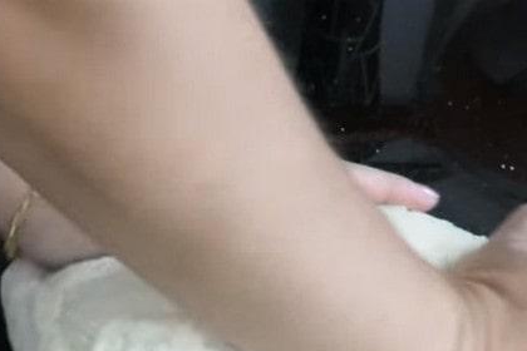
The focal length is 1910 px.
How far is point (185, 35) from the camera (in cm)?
56.4
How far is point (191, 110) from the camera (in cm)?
57.5
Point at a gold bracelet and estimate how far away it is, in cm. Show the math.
Pixel: (18, 226)
Opposite edges: (8, 258), (31, 189)
Size in pixels = √((31 − 8)² + (258 − 189)²) = 73 px
Actual size ≈ 2.9 cm
Depth = focal length × actual size ÷ size in pixels = 1910 × 2.9 ÷ 73 = 75.9 cm
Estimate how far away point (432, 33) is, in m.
0.879
